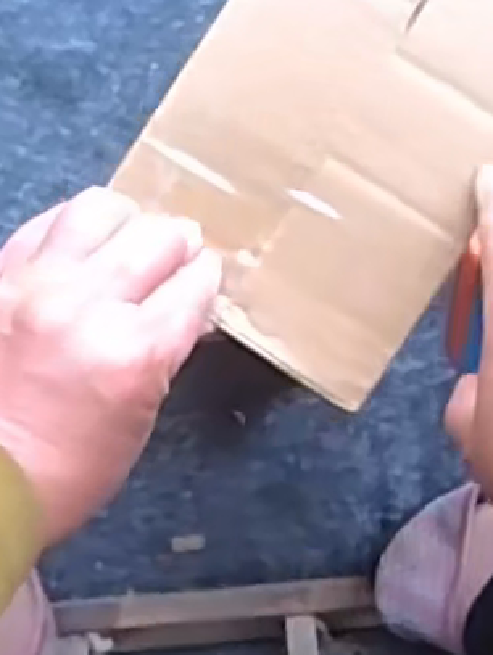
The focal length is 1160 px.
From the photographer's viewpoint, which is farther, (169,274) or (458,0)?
(458,0)

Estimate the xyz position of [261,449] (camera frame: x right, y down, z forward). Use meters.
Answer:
(0.009, 0.070, 0.682)

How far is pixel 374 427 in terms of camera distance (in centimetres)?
67.4

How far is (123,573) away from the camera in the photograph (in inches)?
27.11

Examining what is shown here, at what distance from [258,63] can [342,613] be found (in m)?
0.358

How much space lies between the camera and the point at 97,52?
2.220ft

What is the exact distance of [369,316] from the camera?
44.4 centimetres

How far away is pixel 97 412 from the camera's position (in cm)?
36.7

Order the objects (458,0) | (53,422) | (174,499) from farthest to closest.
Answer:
(174,499) → (458,0) → (53,422)

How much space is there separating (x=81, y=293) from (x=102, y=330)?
0.016m

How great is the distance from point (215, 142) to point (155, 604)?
1.064 feet

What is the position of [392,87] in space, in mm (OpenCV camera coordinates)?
(57, -93, 441)

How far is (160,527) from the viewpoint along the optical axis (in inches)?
27.00

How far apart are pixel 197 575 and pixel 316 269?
299mm

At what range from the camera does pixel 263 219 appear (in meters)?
0.446

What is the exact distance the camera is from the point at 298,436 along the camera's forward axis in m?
0.680

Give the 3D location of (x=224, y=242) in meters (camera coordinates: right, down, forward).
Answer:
(-0.008, -0.033, 0.446)

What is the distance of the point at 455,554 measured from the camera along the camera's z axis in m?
0.616

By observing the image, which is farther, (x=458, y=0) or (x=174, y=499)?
(x=174, y=499)

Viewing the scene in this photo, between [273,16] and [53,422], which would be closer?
[53,422]

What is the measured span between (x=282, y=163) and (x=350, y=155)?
1.04 inches

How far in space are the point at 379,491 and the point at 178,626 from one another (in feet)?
0.454

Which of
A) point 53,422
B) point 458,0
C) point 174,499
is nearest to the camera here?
point 53,422
